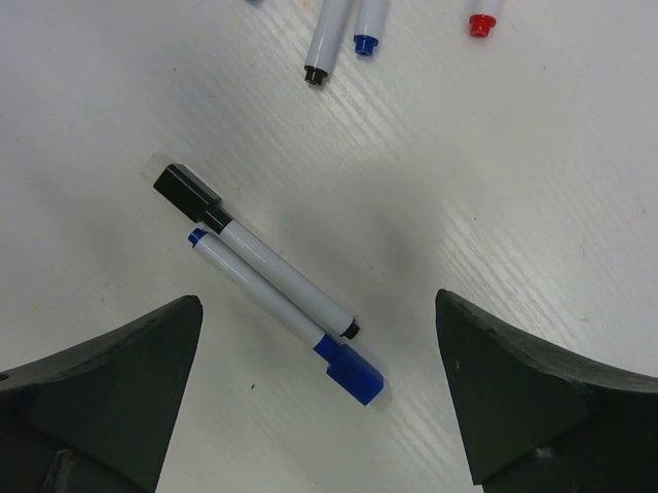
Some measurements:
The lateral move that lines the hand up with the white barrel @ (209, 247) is 4.6 centimeters left.
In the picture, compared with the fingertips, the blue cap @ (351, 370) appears lower.
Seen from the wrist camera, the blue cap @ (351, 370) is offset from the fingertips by 1.4 centimeters right.
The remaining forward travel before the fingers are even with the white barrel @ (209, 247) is 3.1 centimeters.
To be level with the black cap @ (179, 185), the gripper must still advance 4.4 centimeters.
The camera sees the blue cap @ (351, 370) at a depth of 17.2 centimeters.
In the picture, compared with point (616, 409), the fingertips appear higher.
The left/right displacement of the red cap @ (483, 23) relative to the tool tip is 6.2 centimeters right.
